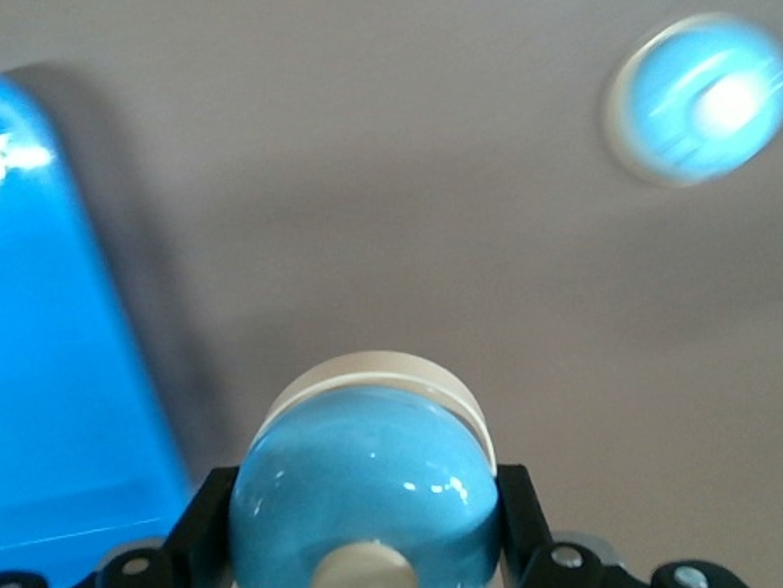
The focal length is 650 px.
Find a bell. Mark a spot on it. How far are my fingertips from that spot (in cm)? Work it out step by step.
Where the fingertips would meet: pixel (367, 493), depth ≈ 16.4 cm
Bell: pixel (365, 515), depth ≈ 11.8 cm
Ahead = object depth - fingertip depth = 11.8 - 16.4 = -4.6 cm
Right of the fingertips ≈ 0.3 cm
Down from the fingertips ≈ -1.3 cm
Total distance = sqrt(ahead^2 + right^2 + down^2) = sqrt((-4.6)^2 + 0.3^2 + (-1.3)^2) = 4.8 cm
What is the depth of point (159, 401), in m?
0.329
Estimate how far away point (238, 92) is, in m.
0.286
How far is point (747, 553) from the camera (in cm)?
33.1
